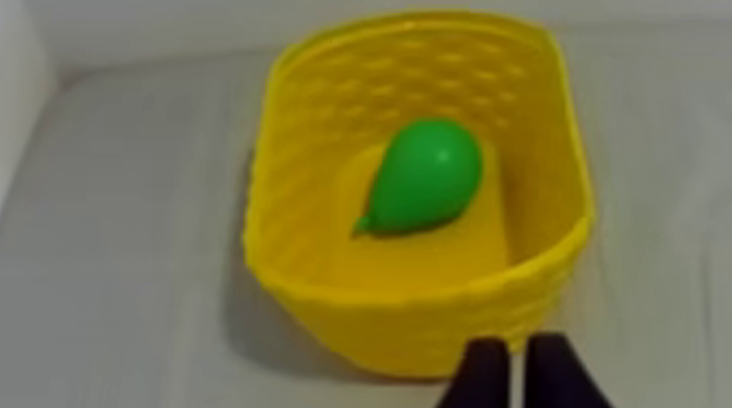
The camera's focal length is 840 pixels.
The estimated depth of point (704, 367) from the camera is 484 mm.
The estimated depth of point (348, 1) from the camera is 704 mm.
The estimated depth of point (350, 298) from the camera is 426 mm.
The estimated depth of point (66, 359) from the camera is 575 mm.
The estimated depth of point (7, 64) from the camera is 702 mm.
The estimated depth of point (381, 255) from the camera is 577 mm.
